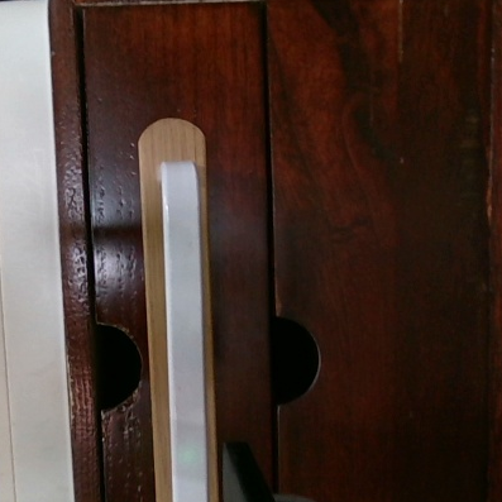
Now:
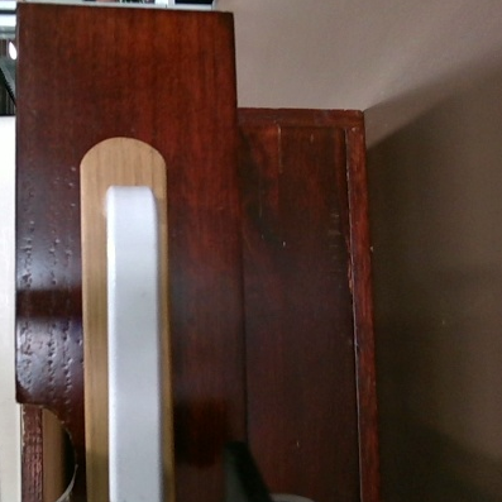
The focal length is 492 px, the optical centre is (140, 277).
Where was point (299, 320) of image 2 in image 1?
[417, 260]
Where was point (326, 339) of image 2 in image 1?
[452, 284]
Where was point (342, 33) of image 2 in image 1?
out of view
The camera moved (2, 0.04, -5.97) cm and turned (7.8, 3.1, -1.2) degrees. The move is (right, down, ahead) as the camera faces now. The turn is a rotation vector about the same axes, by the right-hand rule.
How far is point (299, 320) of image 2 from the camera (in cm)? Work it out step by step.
Same point in image 1: (417, 260)
Lens distortion: small
With the camera's turn undone = (417, 260) rotated by (-7.8, -3.1, 1.2) degrees = (384, 332)
Parallax in x = 384 - 299 = 85 px
Pixels from centre = 384 - 140 = 244 px
Depth = (focal length * move right - pixels from centre * move ahead) / parallax = (492 * 2 - 244 * (-5.97)) / 85 = (984 - (-1456.68)) / 85 = 2440.68 / 85 = 28.7 cm
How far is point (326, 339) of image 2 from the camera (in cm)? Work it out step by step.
Same point in image 1: (452, 284)
Lens distortion: small
With the camera's turn undone = (452, 284) rotated by (-7.8, -3.1, 1.2) degrees = (418, 356)
Parallax in x = 418 - 326 = 92 px
Pixels from centre = 418 - 140 = 278 px
Depth = (focal length * move right - pixels from centre * move ahead) / parallax = (492 * 2 - 278 * (-5.97)) / 92 = (984 - (-1659.66)) / 92 = 2643.66 / 92 = 28.7 cm
